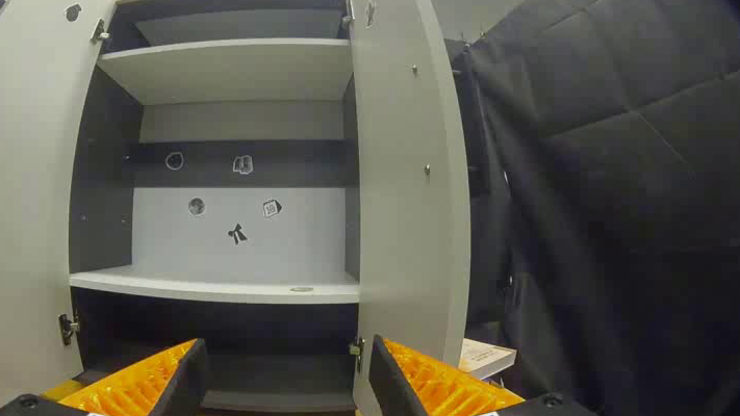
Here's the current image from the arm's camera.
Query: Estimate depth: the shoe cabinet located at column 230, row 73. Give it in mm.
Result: 541 millimetres
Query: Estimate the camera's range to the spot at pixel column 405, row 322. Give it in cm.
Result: 27.2 centimetres
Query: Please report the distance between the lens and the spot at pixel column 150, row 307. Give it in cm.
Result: 55.4 centimetres
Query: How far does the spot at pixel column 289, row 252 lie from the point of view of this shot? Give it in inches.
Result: 27.1 inches
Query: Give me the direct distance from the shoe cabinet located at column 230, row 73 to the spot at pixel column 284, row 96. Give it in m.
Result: 0.162 metres
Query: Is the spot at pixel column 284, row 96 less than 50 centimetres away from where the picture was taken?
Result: no
